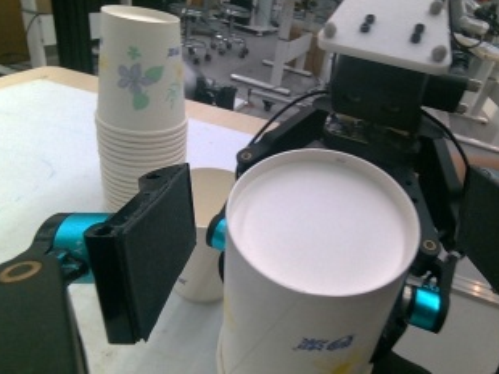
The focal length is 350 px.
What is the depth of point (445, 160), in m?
0.168
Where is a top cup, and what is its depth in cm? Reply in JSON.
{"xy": [142, 105], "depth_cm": 25.7}
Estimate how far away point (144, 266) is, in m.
0.072
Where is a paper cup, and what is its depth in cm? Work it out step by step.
Location: (198, 286)
Endpoints: (197, 300), (215, 169)
Span in the image = √((215 - 197)² + (300 - 169)²) = 132 px
Actual span ≈ 9.7 cm
Depth = focal length · actual span / span in the image = 350 · 9.7 / 132 = 25.7 cm
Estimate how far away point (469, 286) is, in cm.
127.3
